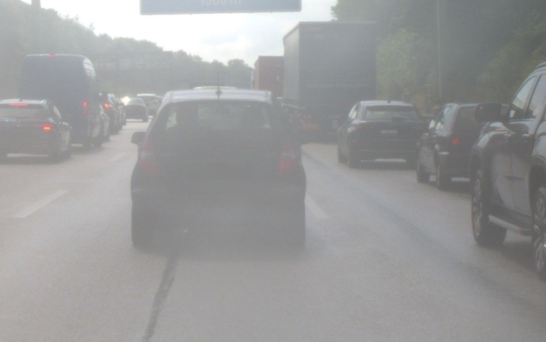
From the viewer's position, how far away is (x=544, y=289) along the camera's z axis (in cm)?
1337

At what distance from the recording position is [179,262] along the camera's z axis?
15869mm

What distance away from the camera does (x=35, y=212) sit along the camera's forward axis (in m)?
21.5

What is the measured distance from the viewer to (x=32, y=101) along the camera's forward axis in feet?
123

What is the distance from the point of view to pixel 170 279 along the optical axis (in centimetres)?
1398
